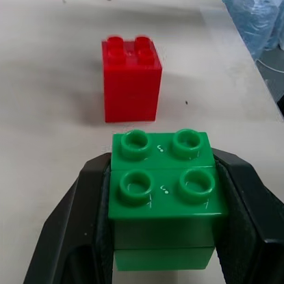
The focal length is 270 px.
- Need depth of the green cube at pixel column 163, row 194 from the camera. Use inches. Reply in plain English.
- The green cube at pixel column 163, row 194 appears at a camera distance of 3.0 in.
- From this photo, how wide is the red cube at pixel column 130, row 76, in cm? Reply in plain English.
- To grasp the red cube at pixel column 130, row 76, the gripper must open about 3.0 cm.
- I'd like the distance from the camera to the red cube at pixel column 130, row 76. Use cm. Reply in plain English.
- The z-distance from the camera to the red cube at pixel column 130, row 76 is 14.0 cm.
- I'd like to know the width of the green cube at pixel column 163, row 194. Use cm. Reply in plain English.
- The width of the green cube at pixel column 163, row 194 is 3.2 cm.
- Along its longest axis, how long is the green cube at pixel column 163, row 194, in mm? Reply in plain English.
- The overall length of the green cube at pixel column 163, row 194 works out to 48 mm.
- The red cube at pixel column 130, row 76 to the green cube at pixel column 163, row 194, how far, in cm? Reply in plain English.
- The distance of the red cube at pixel column 130, row 76 from the green cube at pixel column 163, row 194 is about 8.1 cm.
